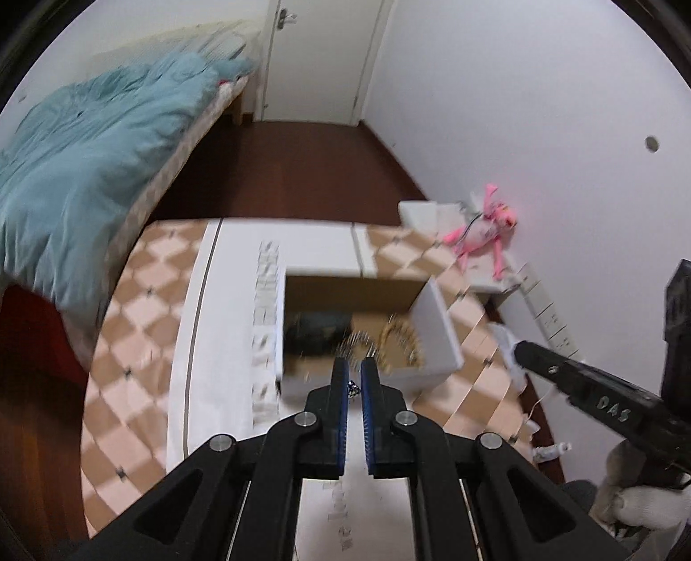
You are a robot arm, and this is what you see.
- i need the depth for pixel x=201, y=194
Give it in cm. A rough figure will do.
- 119 cm
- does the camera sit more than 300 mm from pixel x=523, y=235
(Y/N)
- Y
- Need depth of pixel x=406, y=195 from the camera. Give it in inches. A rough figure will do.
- 60 in
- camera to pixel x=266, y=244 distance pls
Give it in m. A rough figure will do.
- 0.41 m
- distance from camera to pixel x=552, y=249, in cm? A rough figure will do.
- 68 cm
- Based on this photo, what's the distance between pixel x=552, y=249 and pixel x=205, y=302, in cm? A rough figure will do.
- 92 cm
